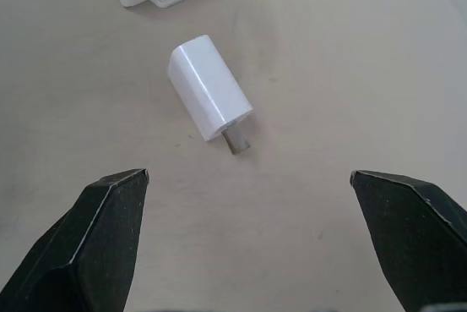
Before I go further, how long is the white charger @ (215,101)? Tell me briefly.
From one end to the other, the white charger @ (215,101) is roughly 6.3 centimeters.
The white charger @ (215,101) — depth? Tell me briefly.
The range from the camera to the white charger @ (215,101) is 16.3 centimeters.
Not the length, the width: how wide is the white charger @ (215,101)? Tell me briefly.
A grasp on the white charger @ (215,101) requires a jaw opening of about 3.0 centimeters.
